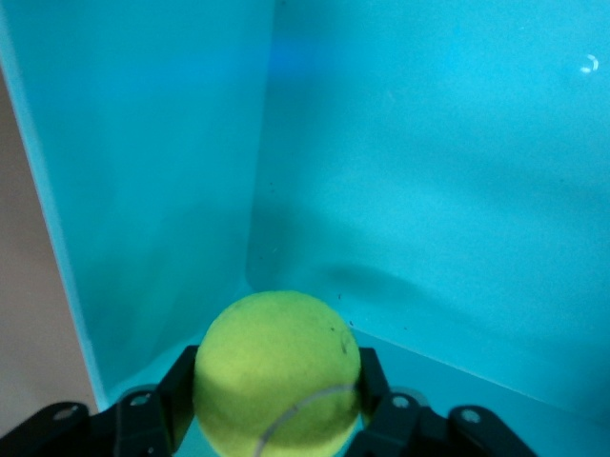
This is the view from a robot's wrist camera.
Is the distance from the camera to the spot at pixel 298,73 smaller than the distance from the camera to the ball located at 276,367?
no
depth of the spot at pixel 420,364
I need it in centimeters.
about 20.7 centimeters
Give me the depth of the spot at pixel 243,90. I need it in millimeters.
about 148 millimeters
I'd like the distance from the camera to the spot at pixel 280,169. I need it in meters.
about 0.183 meters
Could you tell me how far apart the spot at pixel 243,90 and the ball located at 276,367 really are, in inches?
about 4.2 inches
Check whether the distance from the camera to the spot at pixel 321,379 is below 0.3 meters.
yes
